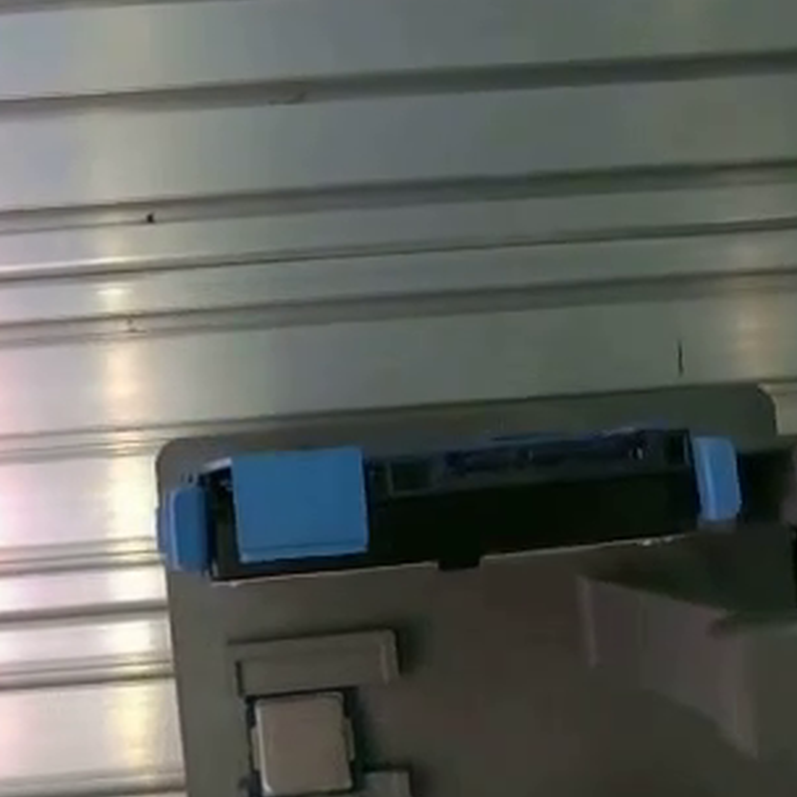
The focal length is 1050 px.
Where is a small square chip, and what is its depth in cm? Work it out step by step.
Pixel: (300, 743)
Edges: (252, 745), (352, 745)
Size in the image = 352 - 252 = 100 px
Real size ≈ 3.3 cm
Distance = focal length * real size / size in the image = 1050 * 3.3 / 100 = 34.6 cm
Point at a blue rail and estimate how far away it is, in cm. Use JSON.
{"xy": [289, 507], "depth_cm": 20.6}
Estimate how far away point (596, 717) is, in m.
0.359
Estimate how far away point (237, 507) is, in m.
0.207
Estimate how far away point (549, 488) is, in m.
0.213
